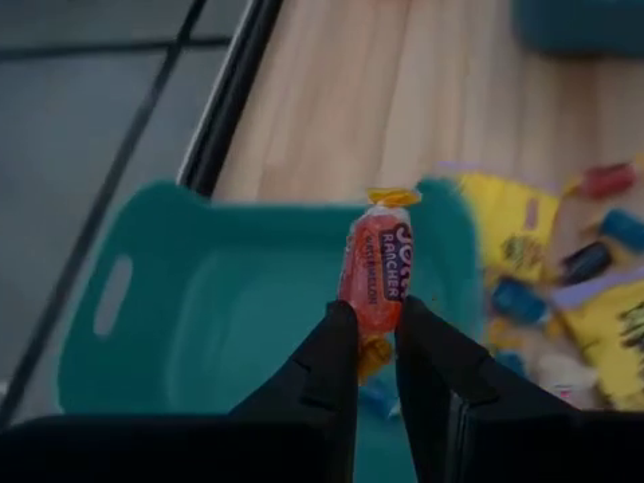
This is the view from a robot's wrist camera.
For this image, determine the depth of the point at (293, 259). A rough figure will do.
About 0.30 metres
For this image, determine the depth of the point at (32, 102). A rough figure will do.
About 1.95 metres
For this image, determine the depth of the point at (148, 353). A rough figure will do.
About 0.27 metres
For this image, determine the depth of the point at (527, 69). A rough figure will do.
About 0.32 metres
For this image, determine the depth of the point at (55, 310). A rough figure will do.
About 1.40 metres
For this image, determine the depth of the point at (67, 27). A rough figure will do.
About 2.15 metres
